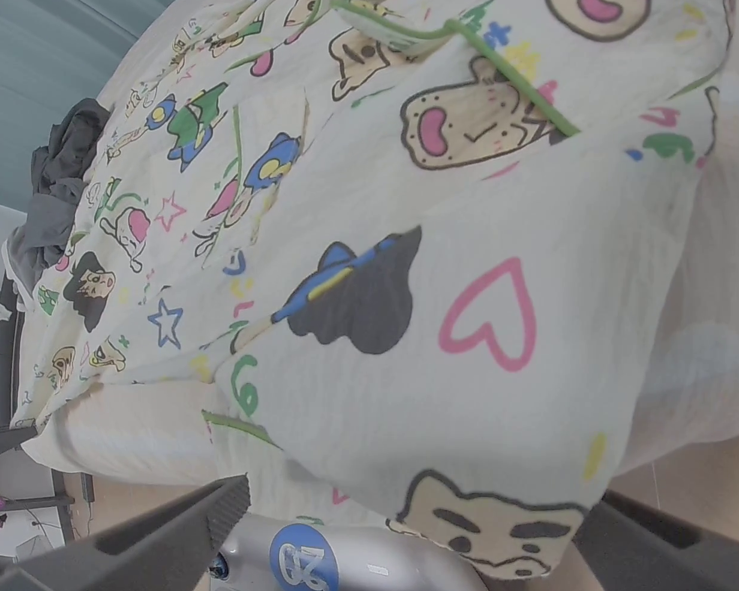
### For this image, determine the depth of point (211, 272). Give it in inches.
5.1 inches

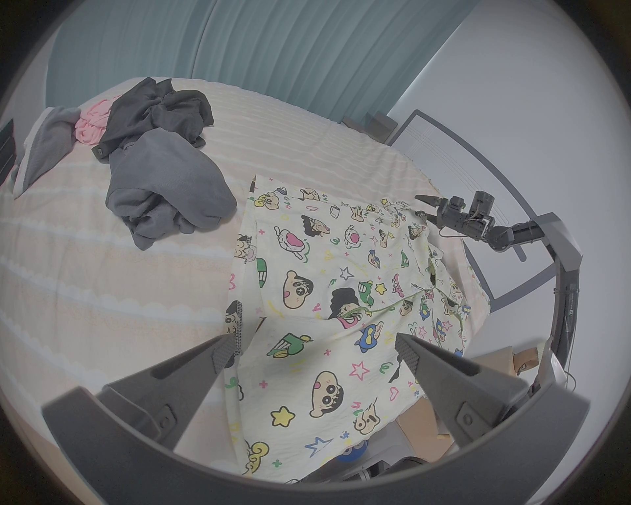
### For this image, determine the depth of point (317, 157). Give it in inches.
19.1 inches

